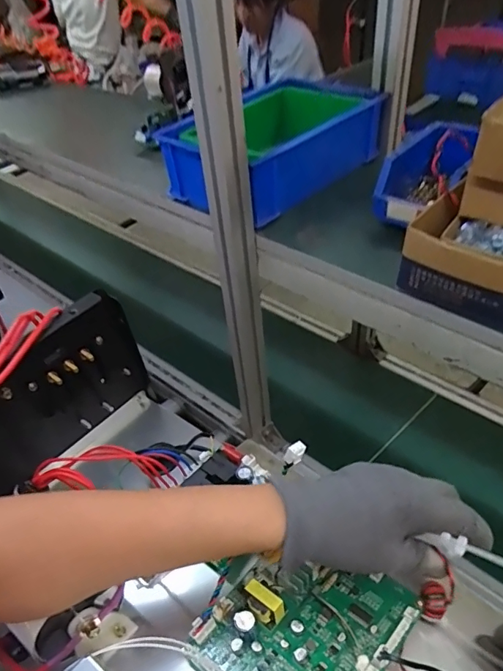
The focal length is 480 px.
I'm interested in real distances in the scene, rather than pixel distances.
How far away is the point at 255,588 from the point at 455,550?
0.144 metres

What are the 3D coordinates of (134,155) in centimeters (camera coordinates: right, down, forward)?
(-21.2, -30.2, 99.1)

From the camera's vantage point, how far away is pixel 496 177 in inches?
19.85

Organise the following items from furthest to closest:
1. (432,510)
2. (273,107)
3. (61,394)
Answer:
1. (273,107)
2. (61,394)
3. (432,510)

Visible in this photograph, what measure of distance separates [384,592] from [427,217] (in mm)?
393

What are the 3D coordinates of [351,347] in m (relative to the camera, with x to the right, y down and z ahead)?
(0.232, 0.043, 1.116)

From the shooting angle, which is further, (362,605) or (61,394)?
(61,394)

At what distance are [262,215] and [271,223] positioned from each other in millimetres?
21

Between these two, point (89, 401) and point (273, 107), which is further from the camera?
point (273, 107)

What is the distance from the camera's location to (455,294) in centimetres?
50.9

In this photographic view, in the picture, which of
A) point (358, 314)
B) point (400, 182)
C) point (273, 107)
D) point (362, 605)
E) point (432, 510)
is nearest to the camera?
point (432, 510)

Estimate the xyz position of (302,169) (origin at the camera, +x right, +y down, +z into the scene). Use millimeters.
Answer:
(72, -210, 739)

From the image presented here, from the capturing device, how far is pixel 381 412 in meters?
0.943

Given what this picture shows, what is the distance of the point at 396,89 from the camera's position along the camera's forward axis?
83.4 centimetres

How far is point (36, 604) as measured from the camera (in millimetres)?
269

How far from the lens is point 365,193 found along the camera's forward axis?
76.1cm

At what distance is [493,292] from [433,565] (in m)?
0.285

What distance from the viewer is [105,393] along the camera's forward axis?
1.661 ft

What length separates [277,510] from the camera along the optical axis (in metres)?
0.280

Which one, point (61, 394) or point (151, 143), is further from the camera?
point (151, 143)

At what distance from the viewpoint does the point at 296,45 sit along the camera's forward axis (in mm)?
2131

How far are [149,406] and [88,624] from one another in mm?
275

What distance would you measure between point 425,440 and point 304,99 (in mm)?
635
